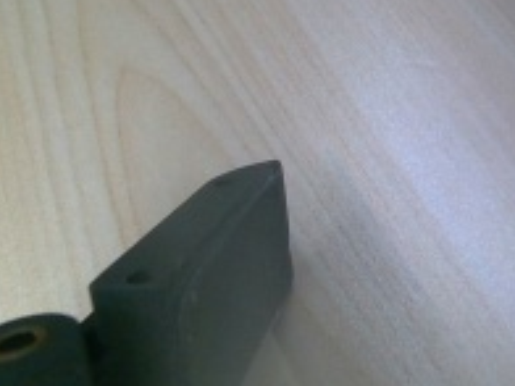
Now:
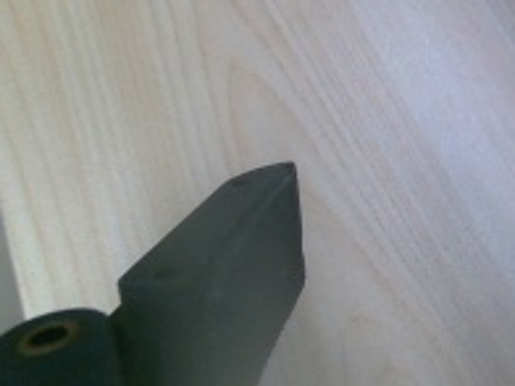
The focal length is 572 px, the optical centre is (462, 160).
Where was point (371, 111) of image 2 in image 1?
[308, 114]
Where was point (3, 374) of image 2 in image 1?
on the gripper
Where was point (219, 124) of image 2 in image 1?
[101, 142]
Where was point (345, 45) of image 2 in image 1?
[273, 38]
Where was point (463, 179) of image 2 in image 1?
[434, 192]
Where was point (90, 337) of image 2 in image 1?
on the gripper
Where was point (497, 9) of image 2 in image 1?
out of view
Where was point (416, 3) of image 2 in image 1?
out of view
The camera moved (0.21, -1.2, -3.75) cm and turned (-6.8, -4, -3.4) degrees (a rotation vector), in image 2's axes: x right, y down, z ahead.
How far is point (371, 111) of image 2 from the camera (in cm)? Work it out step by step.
In image 1: (308, 114)
Lens distortion: small
With the camera's turn undone = (308, 114) rotated by (6.8, 4, 3.4) degrees = (353, 38)
Parallax in y = 38 - 111 = -73 px
Pixels from centre = 38 - 160 = -122 px
Depth = (focal length * move down - pixels from centre * move ahead) / parallax = (572 * (-1.2) - (-122) * (-3.75)) / (-73) = (-686.4 - 457.5) / (-73) = -1143.9 / (-73) = 15.7 cm
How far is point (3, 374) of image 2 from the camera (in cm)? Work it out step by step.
In image 1: it moves with the camera, so can't triangulate
Depth by eye: about 5.7 cm
